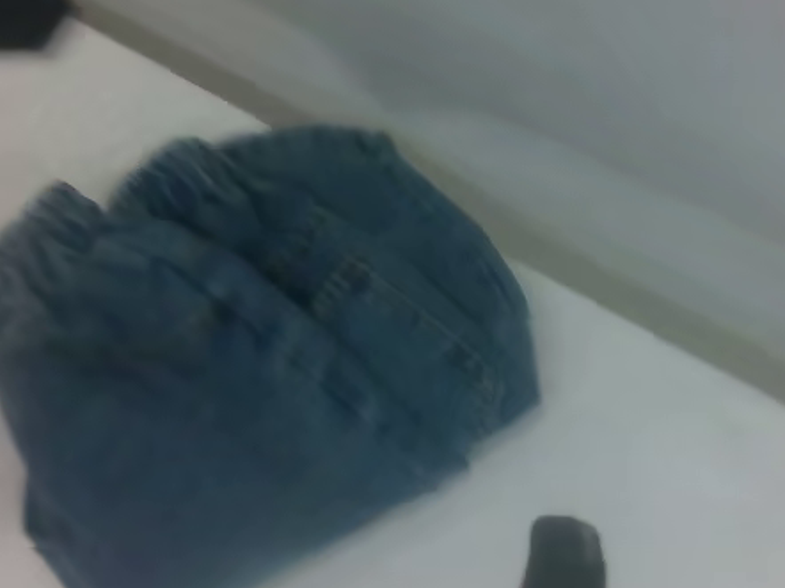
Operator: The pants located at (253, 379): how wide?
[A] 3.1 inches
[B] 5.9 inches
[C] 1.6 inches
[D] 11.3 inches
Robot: D
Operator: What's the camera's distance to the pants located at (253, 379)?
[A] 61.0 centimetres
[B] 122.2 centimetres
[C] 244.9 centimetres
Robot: A
